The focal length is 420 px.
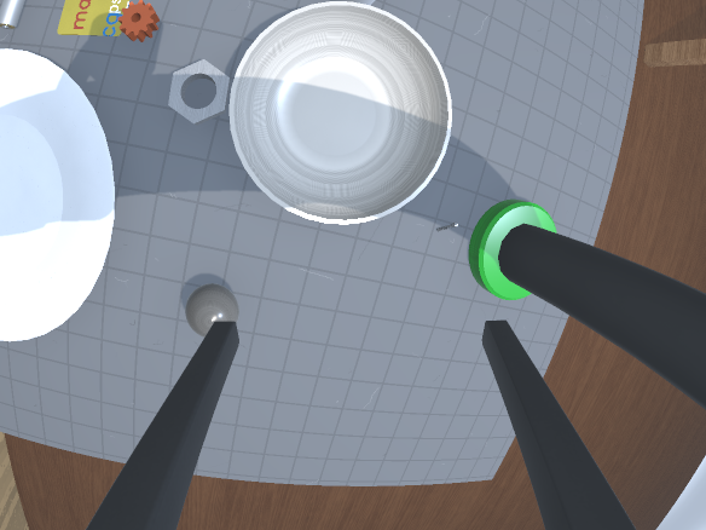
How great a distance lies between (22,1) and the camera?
193 mm

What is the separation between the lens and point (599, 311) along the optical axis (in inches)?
8.75

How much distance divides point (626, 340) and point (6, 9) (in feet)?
1.534

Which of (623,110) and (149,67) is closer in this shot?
(149,67)

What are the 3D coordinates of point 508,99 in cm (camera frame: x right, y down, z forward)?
(13.4, -14.3, 32.3)

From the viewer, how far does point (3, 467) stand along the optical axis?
3.323 ft

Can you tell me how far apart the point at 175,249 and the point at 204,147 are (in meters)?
0.078

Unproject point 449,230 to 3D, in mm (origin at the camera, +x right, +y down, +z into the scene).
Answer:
(80, -29, 341)

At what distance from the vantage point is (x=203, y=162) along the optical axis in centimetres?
27.7

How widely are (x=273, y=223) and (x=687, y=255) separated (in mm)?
2314

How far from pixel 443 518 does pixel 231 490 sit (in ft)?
3.365

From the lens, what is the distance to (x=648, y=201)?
151.7cm

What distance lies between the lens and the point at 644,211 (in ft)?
5.000

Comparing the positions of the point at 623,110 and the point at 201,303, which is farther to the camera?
the point at 623,110

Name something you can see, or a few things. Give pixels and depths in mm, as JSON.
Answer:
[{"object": "nut", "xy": [190, 76], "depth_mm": 241}, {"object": "ball", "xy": [210, 307], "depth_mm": 268}, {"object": "bowl", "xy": [340, 113], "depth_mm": 288}, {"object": "battery", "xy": [12, 4], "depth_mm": 186}, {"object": "plate", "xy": [5, 195], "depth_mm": 234}, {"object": "gear", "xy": [140, 27], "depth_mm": 221}]

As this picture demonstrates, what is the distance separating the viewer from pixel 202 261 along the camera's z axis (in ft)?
0.969

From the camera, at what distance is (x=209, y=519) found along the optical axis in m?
1.367
